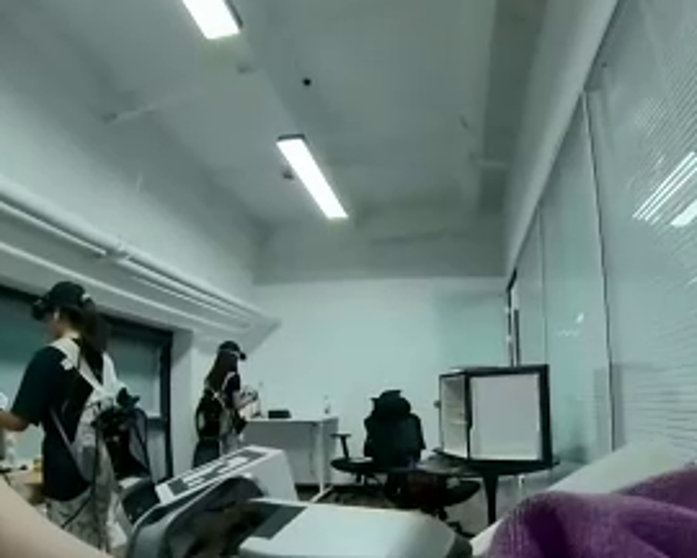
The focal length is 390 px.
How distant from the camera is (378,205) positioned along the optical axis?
192.36 inches

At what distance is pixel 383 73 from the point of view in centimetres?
304.5

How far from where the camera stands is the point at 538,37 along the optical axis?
2392 millimetres

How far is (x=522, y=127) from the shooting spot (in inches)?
118.39

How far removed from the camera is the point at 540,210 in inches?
95.99

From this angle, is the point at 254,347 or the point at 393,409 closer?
the point at 393,409

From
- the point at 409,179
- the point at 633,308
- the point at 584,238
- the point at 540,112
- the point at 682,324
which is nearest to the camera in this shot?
the point at 682,324

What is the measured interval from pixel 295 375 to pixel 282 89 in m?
2.935

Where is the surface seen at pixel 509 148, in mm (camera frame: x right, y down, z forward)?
(1444, -1314, 3562)

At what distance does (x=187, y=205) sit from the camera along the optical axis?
13.224ft

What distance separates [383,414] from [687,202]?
9.161 ft

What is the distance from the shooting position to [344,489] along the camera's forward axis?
394.3 cm

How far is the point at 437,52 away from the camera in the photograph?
276.9 cm

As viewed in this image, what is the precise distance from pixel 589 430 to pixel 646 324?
68.1 centimetres

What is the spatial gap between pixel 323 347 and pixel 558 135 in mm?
3463

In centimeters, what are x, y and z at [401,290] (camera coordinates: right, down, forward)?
(59.5, 12.6, 460.4)

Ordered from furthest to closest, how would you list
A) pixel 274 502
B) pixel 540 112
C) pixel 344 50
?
pixel 344 50 > pixel 540 112 > pixel 274 502

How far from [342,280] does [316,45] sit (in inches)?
102.92

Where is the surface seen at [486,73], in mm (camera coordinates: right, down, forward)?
(894, -1561, 2733)

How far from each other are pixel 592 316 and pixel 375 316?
10.965ft

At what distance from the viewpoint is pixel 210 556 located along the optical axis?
14.1 cm

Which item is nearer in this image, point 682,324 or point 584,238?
point 682,324

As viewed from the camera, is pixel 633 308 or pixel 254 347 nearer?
pixel 633 308
